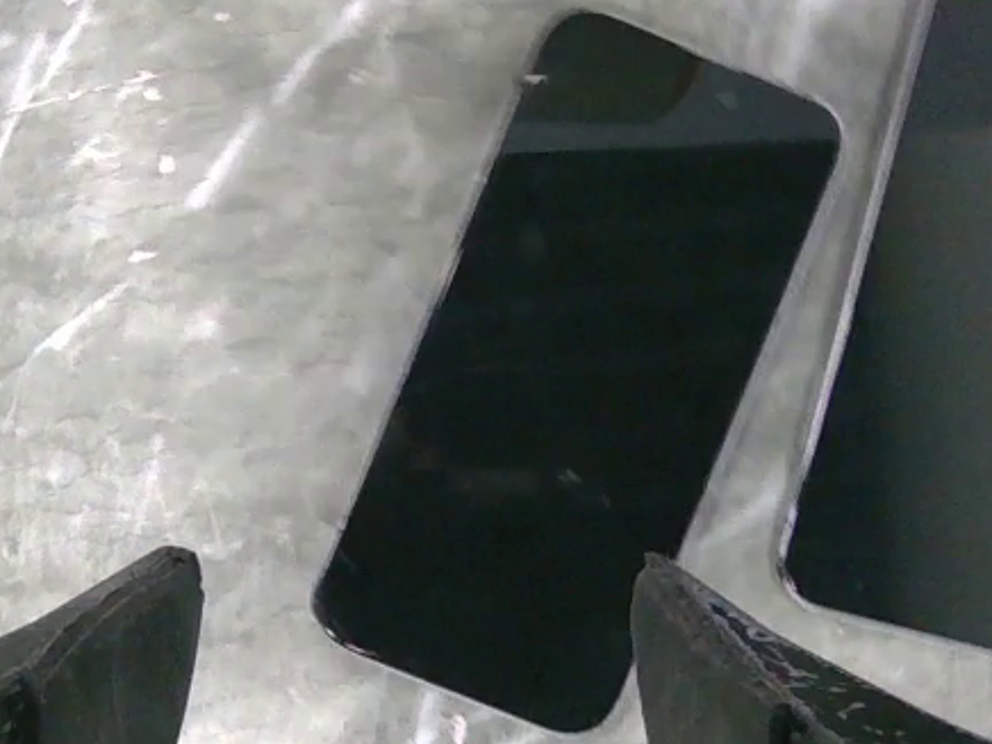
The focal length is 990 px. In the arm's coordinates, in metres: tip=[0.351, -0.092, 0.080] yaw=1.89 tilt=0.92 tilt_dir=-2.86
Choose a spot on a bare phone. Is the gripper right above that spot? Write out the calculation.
Bare phone: at (660, 169)
Going straight down, the gripper lands at: (411, 545)
Offset right in the picture ~ 0.052 m
Offset up in the picture ~ 0.081 m
Picture right, in the arm's axes = (cos(yaw), sin(yaw)) = (cos(1.89), sin(1.89)) = (-0.314, 0.949)
Picture up, in the arm's axes = (-sin(yaw), cos(yaw)) = (-0.949, -0.314)
Move = offset right * picture right + offset up * picture up = 0.052 * (-0.314, 0.949) + 0.081 * (-0.949, -0.314) = (-0.093, 0.024) m
Target = tip + move = (0.351, -0.092) + (-0.093, 0.024) = (0.258, -0.068) m
Distance to move = sqrt((-0.093)**2 + 0.024**2) = 0.096 m
Lined up (within 0.02 m)? 0.096 >= 0.02, so no
